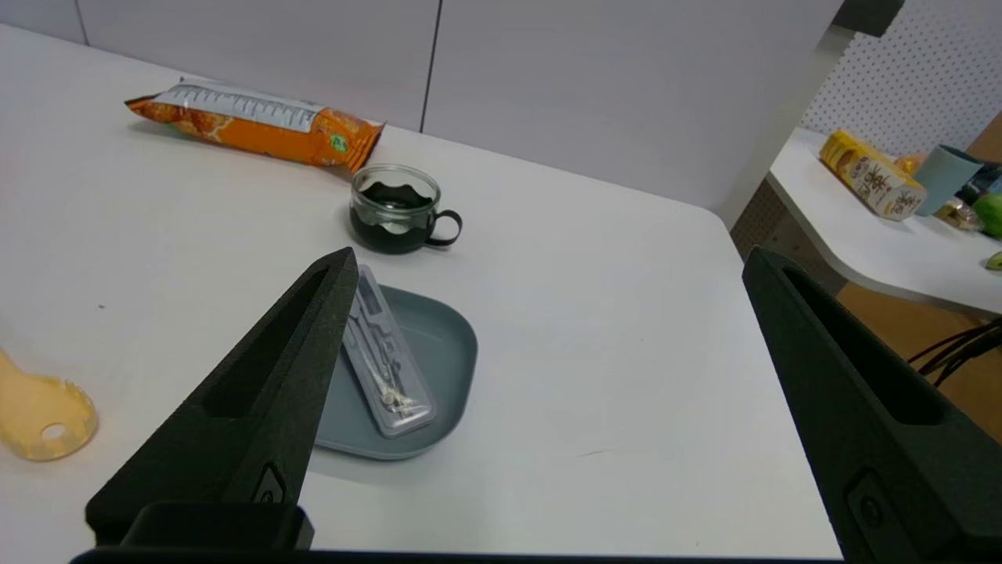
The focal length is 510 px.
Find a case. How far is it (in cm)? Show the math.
Pixel: (387, 368)
Edge pixels: (352, 364), (405, 339)
Size in pixels = √((405 − 352)² + (364 − 339)²) = 59 px
Actual size ≈ 3.6 cm
Distance from the camera = focal length × actual size / size in pixels = 510 × 3.6 / 59 = 31.1 cm
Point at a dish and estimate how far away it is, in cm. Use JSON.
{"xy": [450, 353], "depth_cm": 36.1}
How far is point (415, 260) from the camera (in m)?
0.441
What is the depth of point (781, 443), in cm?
38.2
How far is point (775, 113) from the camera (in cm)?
57.9
